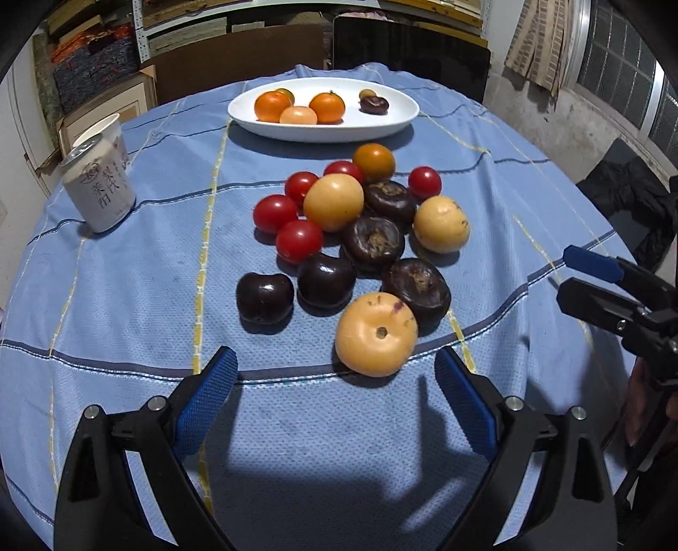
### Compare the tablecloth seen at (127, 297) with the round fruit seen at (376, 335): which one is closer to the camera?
Pretty sure it's the round fruit.

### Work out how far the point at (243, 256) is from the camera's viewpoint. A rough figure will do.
Depth: 17 cm.

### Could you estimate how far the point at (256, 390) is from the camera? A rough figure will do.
The depth is 12 cm.

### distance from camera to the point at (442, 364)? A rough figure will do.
About 10 cm.

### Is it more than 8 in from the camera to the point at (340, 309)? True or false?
False.

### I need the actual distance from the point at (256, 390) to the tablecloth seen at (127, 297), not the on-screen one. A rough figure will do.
12 cm

